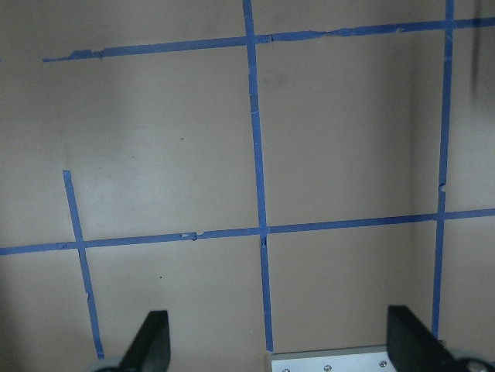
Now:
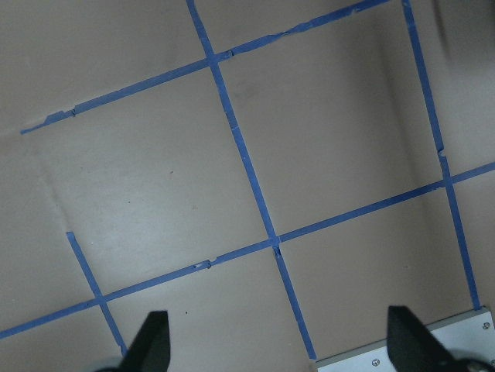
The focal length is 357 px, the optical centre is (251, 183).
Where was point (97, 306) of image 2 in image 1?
[75, 250]
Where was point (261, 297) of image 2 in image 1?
[236, 280]
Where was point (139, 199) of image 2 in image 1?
[144, 157]
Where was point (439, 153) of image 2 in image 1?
[440, 187]
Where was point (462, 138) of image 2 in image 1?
[465, 178]
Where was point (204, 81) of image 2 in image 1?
[237, 59]
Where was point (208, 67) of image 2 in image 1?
[245, 46]
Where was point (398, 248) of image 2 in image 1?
[378, 267]
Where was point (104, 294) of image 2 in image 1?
[85, 239]
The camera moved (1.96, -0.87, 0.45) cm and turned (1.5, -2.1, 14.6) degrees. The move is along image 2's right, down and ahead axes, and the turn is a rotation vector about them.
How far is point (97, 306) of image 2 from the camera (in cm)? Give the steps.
Match in image 1: (75, 250)
Lens distortion: small
With the camera's turn undone = (75, 250) rotated by (-1.5, 2.1, -14.6) degrees = (113, 299)
Parallax in x = 113 − 97 = 16 px
Pixels from centre = 113 − 251 = -138 px
Depth = (focal length × move right − pixels from centre × move ahead) ÷ parallax = (357 × 1.96 − (-138) × 0.45) ÷ 16 = (699.72 − (-62.1)) ÷ 16 = 761.82 ÷ 16 = 47.6 cm
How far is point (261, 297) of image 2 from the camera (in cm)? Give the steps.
Match in image 1: (236, 280)
Lens distortion: small
With the camera's turn undone = (236, 280) rotated by (-1.5, 2.1, -14.6) degrees = (275, 289)
Parallax in x = 275 − 261 = 14 px
Pixels from centre = 275 − 251 = 24 px
Depth = (focal length × move right − pixels from centre × move ahead) ÷ parallax = (357 × 1.96 − 24 × 0.45) ÷ 14 = (699.72 − 10.8) ÷ 14 = 688.92 ÷ 14 = 49.2 cm
